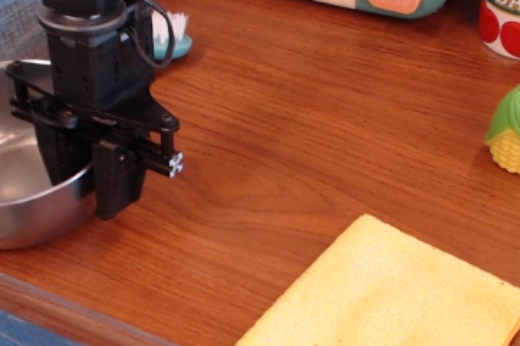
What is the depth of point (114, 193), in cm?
43.9
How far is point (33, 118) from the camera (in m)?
0.44
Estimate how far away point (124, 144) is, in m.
0.43
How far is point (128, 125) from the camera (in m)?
0.43
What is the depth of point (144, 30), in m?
0.43
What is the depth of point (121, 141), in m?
0.42
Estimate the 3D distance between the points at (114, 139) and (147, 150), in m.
0.02
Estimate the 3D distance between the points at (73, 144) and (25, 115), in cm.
2.9
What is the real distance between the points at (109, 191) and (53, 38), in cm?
8.0
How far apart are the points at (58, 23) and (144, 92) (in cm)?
6.0
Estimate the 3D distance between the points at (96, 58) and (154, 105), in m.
0.04
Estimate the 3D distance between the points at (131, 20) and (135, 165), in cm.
7.2
